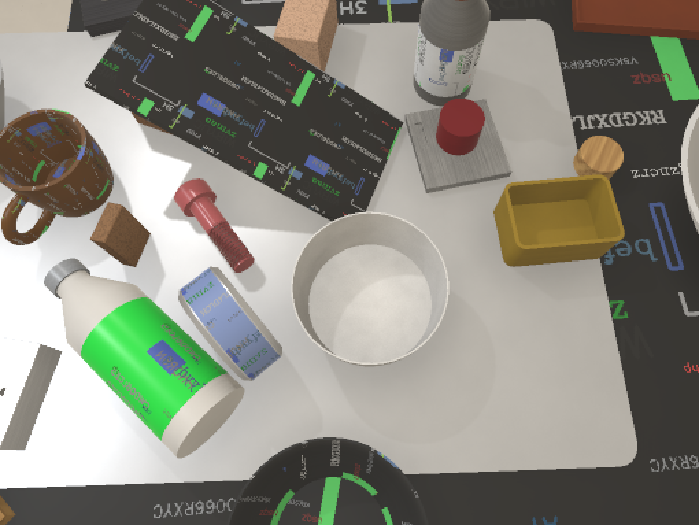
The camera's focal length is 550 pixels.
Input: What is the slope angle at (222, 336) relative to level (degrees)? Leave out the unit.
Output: 23
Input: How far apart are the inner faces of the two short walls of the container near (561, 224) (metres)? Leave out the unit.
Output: 0.081
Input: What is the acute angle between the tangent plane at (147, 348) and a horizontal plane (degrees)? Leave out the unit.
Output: 15
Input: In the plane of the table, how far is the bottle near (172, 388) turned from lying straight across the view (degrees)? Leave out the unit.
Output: 41
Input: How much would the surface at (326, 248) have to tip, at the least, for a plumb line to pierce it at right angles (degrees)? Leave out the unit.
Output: 82
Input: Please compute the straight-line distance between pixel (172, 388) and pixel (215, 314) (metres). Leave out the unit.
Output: 0.059
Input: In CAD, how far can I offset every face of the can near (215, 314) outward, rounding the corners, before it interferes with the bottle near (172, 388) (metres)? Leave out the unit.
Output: 0.004
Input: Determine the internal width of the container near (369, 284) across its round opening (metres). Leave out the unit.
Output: 0.112
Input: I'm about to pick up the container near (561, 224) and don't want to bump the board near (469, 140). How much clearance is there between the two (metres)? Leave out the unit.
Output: 0.025
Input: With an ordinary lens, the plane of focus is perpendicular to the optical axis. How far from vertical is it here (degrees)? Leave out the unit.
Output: 71
